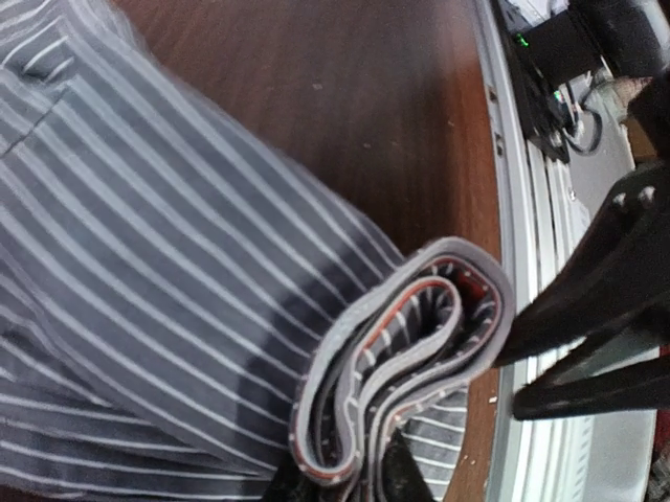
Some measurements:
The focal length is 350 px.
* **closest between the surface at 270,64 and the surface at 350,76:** The surface at 270,64.
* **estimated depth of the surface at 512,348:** 8.4 cm.
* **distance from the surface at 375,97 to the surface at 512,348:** 11.8 cm.
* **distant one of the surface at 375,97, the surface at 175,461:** The surface at 375,97.
